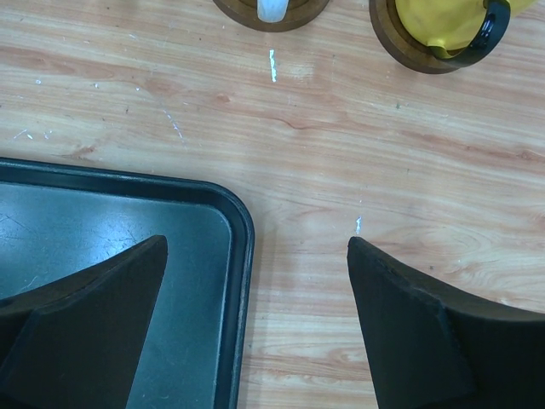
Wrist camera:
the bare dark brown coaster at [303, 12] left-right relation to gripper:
right
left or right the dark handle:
right
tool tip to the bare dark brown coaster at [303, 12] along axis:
193 millimetres
